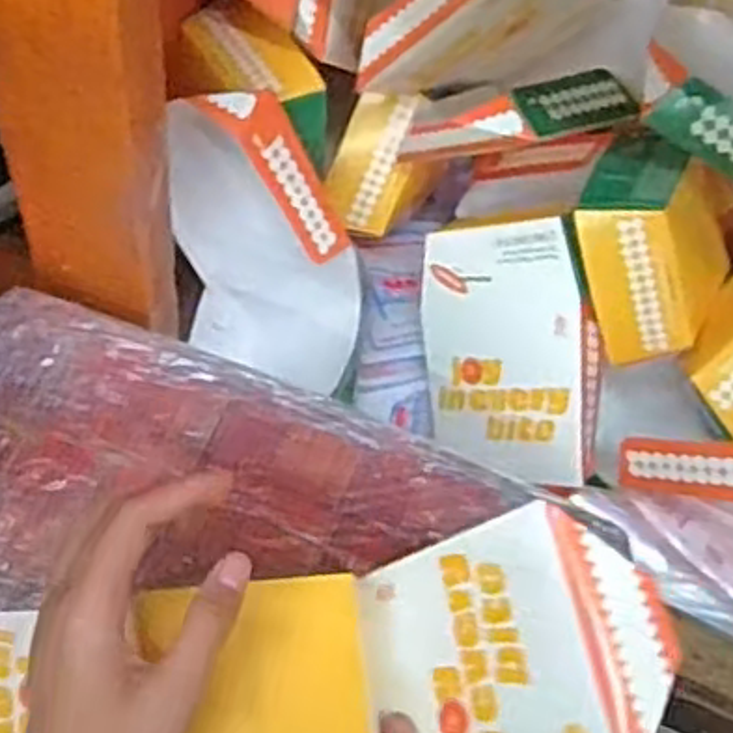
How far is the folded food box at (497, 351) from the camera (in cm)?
66.2
